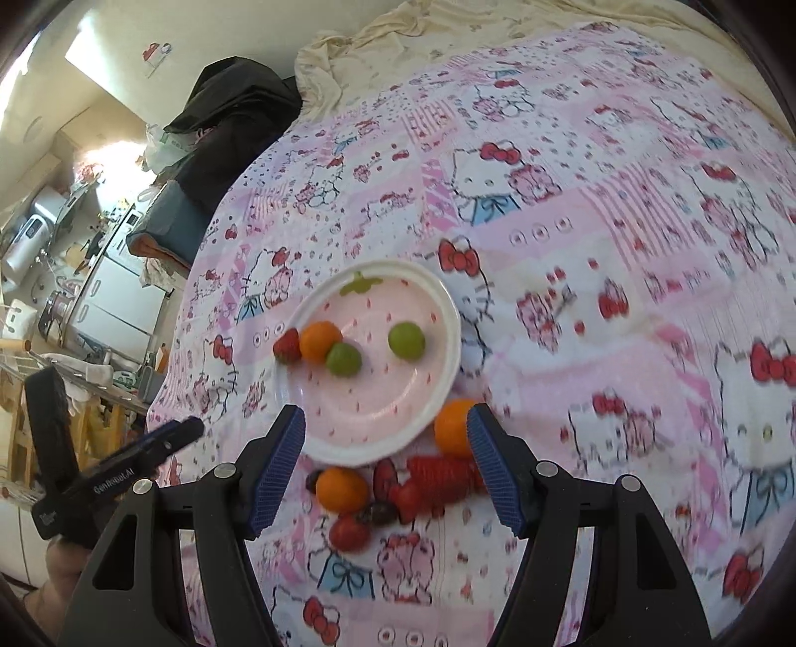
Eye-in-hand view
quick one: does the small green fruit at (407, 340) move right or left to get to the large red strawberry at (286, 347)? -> left
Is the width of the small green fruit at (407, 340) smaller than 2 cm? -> no
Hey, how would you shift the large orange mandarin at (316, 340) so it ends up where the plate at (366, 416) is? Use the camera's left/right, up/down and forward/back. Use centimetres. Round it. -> right 5 cm, down 7 cm, back 2 cm
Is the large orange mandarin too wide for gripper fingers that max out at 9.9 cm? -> no
